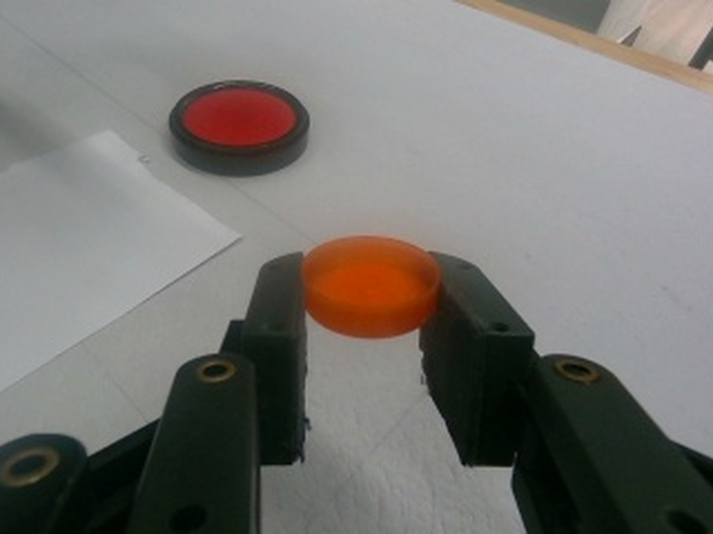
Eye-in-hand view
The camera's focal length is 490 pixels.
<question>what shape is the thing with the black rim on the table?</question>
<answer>Round, a flat disc</answer>
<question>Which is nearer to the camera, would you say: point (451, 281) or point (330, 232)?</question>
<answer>point (451, 281)</answer>
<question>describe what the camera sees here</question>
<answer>A dark two-fingered gripper holds a translucent orange round piece above a white surface, with a red black-rimmed disc and a sheet of white paper behind it.</answer>
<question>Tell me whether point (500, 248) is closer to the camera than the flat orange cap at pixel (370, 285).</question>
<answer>no</answer>
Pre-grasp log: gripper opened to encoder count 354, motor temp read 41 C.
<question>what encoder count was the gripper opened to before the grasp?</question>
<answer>354 counts</answer>
